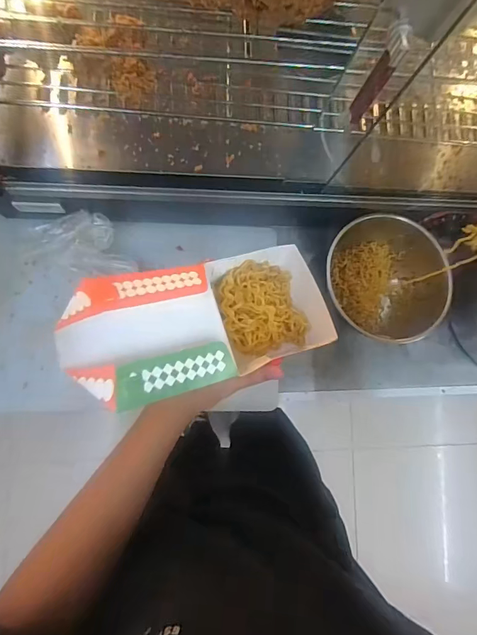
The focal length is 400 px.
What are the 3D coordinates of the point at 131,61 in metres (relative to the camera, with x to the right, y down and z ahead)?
(-0.116, -0.275, 0.429)

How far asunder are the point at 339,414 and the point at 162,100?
1.256m

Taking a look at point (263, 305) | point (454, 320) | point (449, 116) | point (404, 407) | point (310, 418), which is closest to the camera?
point (263, 305)

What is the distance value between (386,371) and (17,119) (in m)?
0.611

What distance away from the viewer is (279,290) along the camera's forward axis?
41.9cm

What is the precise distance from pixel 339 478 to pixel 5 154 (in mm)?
1395

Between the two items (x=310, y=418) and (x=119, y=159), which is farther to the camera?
(x=310, y=418)

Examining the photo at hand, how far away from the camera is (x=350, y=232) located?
0.630m

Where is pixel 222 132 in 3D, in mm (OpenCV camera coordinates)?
(-21, -244, 527)

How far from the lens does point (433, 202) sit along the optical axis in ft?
1.831

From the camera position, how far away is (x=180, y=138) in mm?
516

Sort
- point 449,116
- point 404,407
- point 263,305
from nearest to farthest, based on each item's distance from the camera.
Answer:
point 263,305
point 449,116
point 404,407

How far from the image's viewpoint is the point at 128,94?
435 mm

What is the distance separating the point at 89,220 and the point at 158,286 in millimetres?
270

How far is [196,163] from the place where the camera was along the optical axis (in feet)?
1.701

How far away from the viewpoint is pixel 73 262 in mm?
561

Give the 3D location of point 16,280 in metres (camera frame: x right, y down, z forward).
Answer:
(-0.318, -0.053, 0.569)

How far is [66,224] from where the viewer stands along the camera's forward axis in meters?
0.535

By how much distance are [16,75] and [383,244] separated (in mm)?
549

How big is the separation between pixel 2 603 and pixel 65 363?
0.730 feet

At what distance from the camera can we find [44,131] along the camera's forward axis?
1.603ft

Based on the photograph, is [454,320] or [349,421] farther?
[349,421]

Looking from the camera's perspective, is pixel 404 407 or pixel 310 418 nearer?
pixel 310 418
